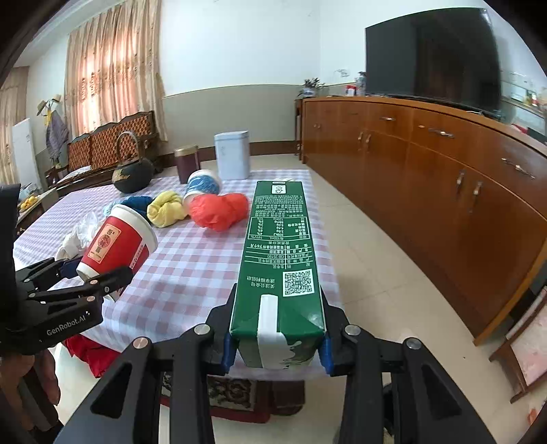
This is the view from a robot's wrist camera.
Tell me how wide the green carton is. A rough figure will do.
4 cm

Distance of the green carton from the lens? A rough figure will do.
8 cm

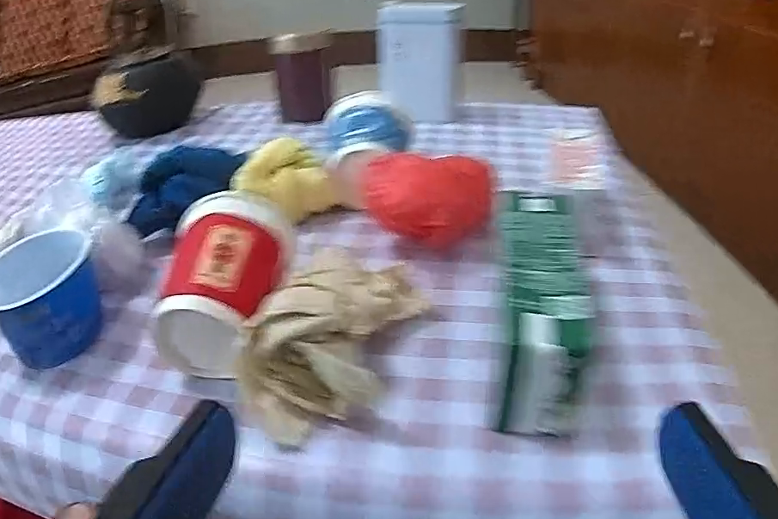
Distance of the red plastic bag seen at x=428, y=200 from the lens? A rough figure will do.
31 cm

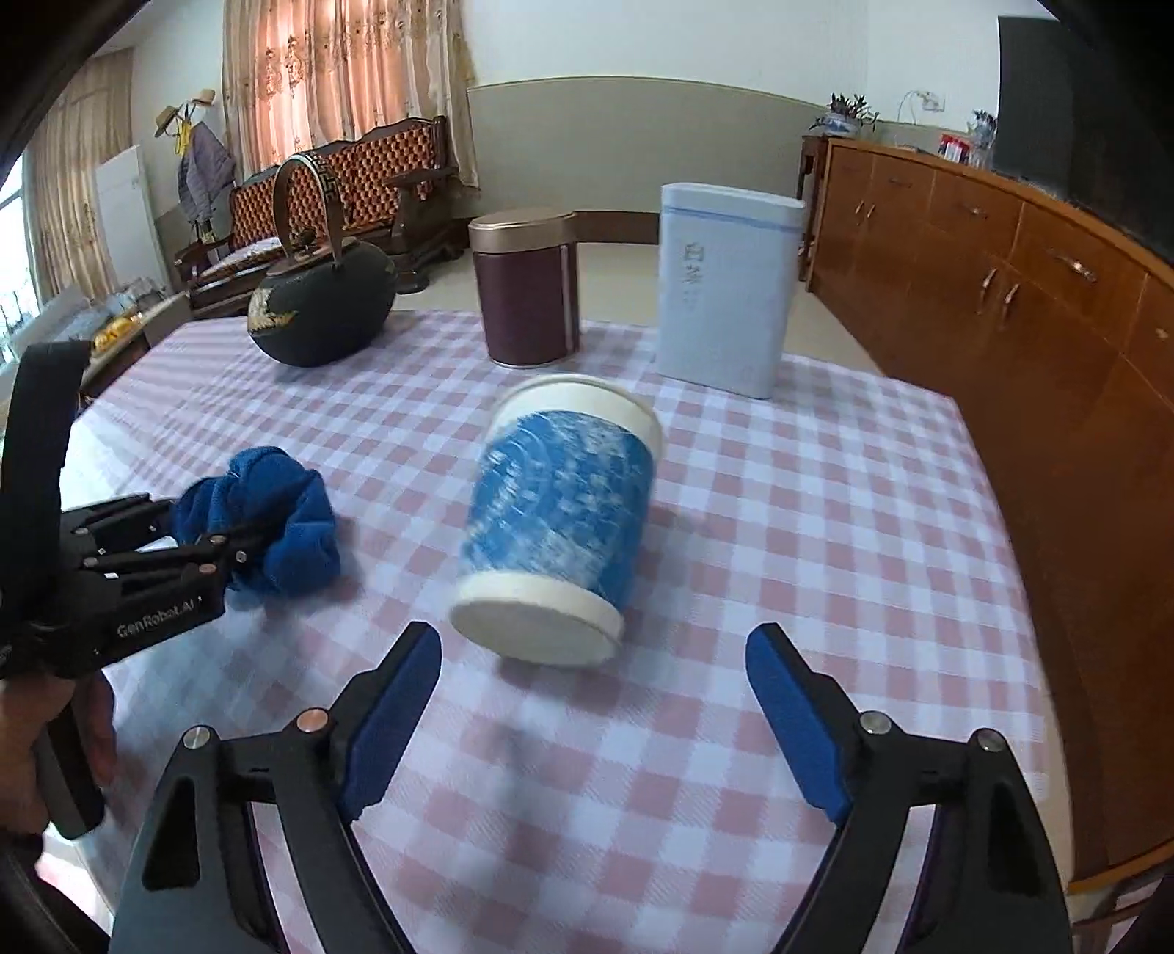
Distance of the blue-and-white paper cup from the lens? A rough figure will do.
14 cm

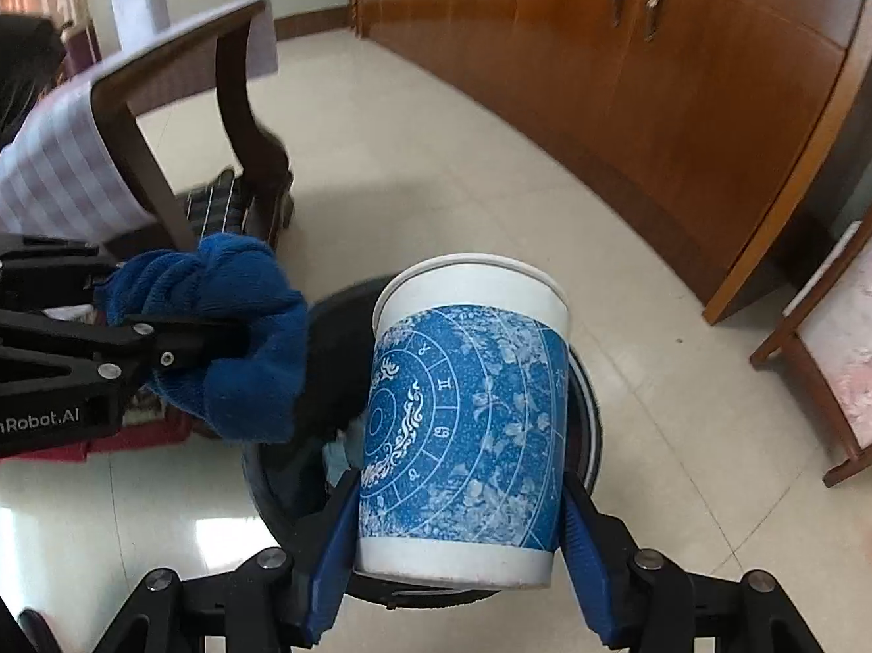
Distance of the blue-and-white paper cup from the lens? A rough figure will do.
9 cm

